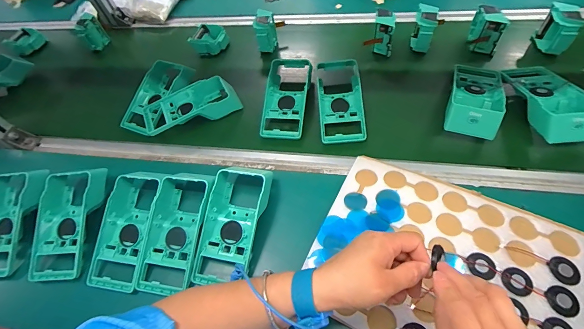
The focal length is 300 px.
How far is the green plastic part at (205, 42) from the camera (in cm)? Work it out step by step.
Edge pixels: (187, 40), (229, 40)
Physical size ≈ 10.7 cm
Size in the image = 229 - 187 = 42 px
Depth = focal length × physical size / size in the image = 300 × 10.7 / 42 = 76.4 cm
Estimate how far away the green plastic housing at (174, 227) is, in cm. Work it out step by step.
Edge pixels: (188, 173), (159, 294)
Physical size ≈ 19.4 cm
Size in the image = √((188 - 159)² + (294 - 173)²) = 124 px
Depth = focal length × physical size / size in the image = 300 × 19.4 / 124 = 46.9 cm
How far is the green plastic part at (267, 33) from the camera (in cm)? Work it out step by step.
Edge pixels: (260, 9), (269, 53)
Physical size ≈ 10.5 cm
Size in the image = √((269 - 260)² + (53 - 9)²) = 45 px
Depth = focal length × physical size / size in the image = 300 × 10.5 / 45 = 70.0 cm
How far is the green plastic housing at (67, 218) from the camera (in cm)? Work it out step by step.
Edge pixels: (77, 171), (55, 280)
Physical size ≈ 18.9 cm
Size in the image = √((77 - 55)² + (280 - 171)²) = 111 px
Depth = focal length × physical size / size in the image = 300 × 18.9 / 111 = 51.1 cm
